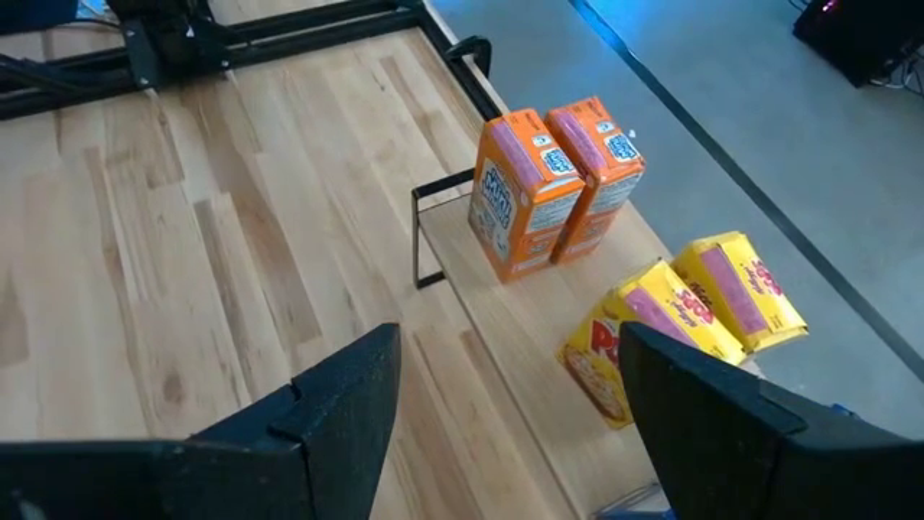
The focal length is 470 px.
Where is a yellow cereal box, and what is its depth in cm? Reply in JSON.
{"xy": [719, 267], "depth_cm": 28.1}
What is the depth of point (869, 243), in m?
1.761
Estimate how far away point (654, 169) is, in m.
1.852
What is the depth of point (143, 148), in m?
0.609
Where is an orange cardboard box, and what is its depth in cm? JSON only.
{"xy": [527, 188], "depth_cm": 30.0}
